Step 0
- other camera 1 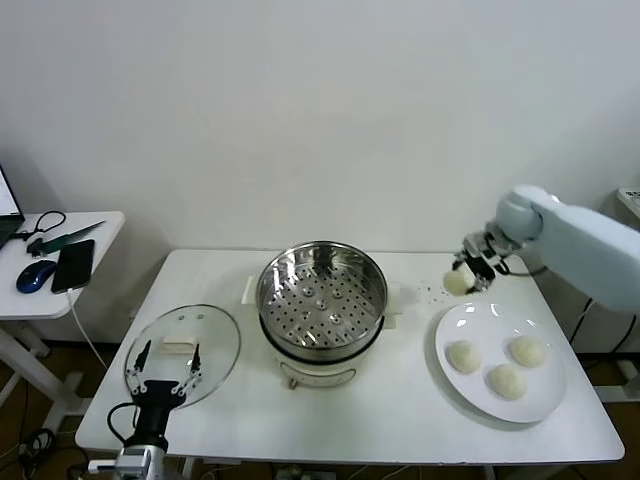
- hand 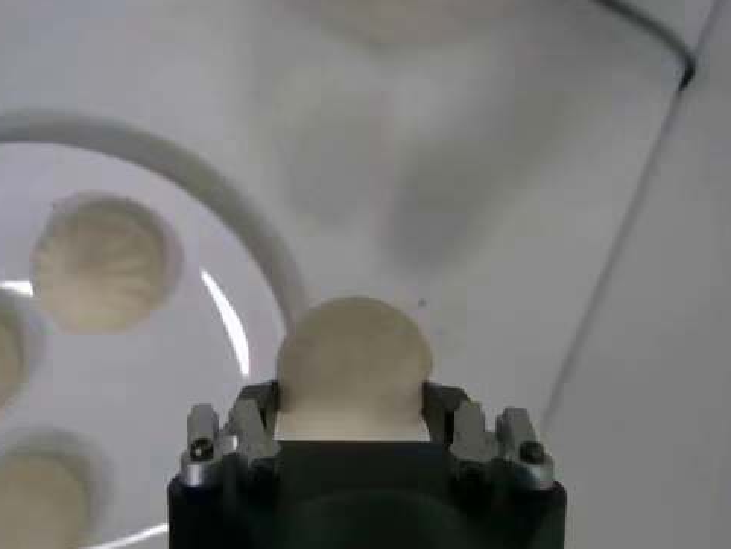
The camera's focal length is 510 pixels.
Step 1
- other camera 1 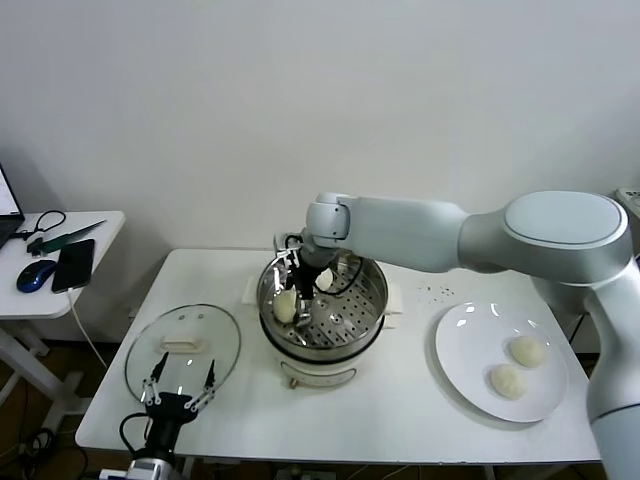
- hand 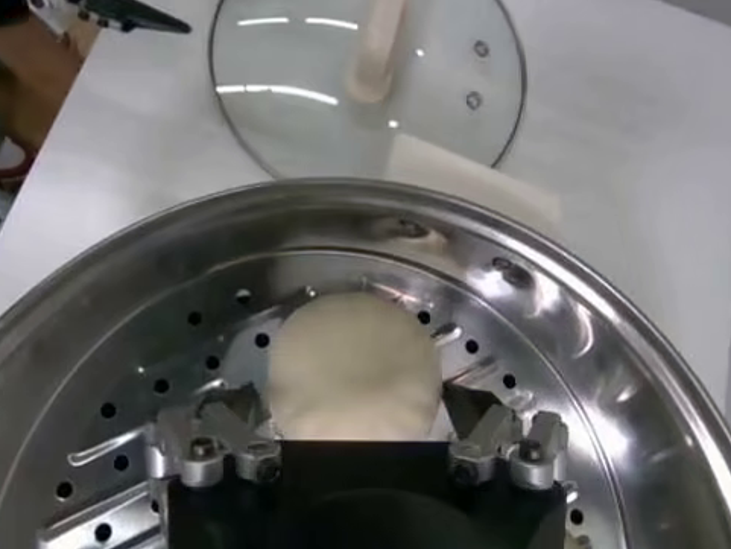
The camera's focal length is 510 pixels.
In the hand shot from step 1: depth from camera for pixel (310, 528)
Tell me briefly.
Its depth is about 124 mm.
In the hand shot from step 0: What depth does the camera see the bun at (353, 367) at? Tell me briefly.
About 220 mm.
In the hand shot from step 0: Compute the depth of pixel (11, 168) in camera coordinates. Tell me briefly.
Its depth is about 289 mm.
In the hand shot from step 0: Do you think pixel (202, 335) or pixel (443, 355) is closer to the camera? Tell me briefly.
Going with pixel (202, 335).
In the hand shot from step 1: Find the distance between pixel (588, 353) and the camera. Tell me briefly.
215 mm or so.
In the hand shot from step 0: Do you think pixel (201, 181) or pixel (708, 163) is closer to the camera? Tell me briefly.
Pixel (201, 181) is nearer.
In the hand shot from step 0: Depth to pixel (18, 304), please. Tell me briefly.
310 mm.
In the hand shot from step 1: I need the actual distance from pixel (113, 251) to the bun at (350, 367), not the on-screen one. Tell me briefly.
Roughly 99 mm.
